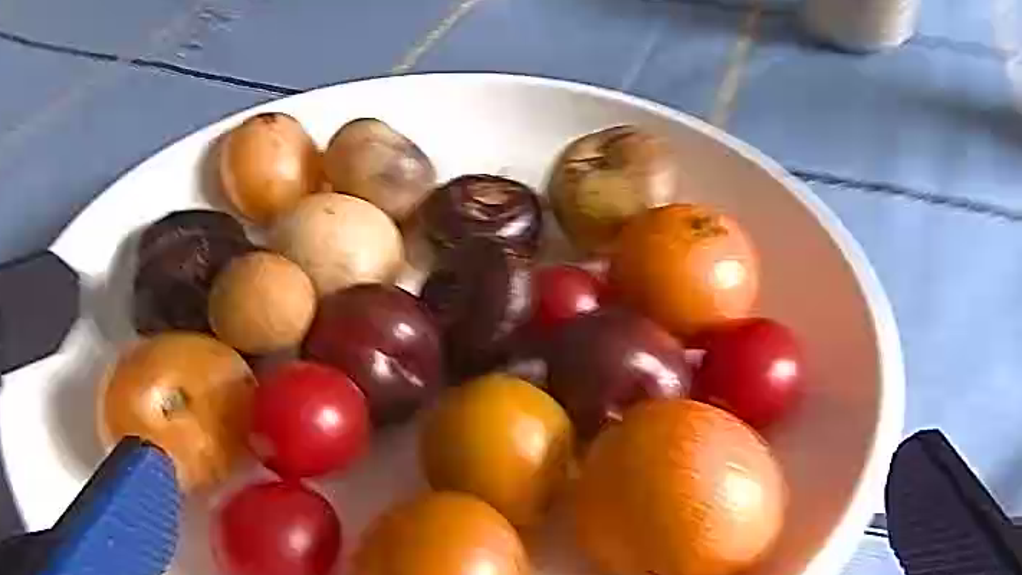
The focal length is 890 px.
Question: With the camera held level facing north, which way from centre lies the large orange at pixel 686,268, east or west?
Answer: East.

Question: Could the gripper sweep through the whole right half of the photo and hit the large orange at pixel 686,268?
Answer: Yes.

